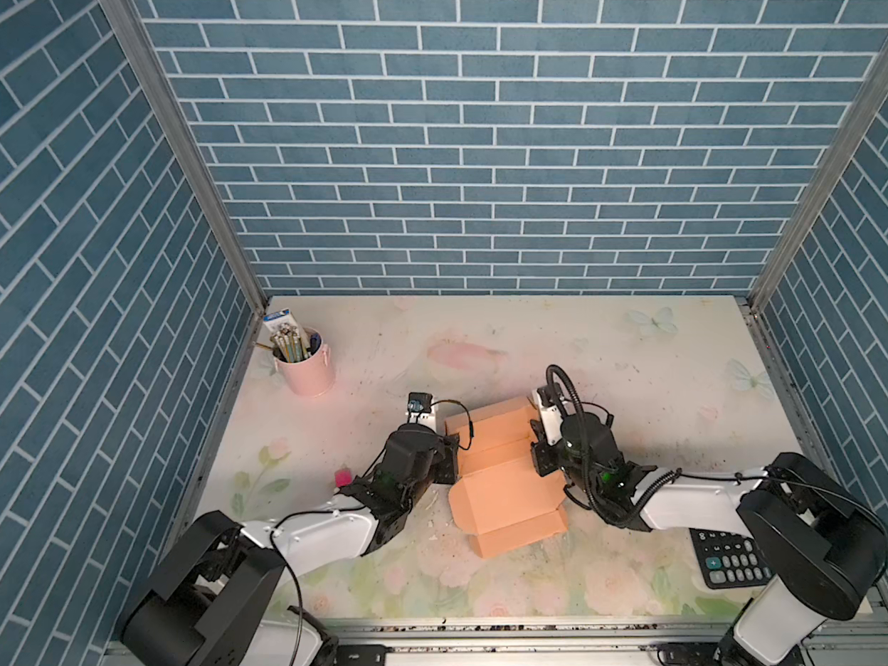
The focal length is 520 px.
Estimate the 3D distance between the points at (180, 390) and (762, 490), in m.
0.955
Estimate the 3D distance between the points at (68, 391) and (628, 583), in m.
0.859
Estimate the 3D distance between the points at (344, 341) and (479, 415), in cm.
43.2
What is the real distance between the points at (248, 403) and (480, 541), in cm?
56.0
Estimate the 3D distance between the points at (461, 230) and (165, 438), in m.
0.682
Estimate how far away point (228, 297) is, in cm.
114.2
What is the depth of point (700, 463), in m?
0.974
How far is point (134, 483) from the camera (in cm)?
83.2
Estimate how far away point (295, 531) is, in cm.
52.3
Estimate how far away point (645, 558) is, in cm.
86.4
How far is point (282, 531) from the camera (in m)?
0.511
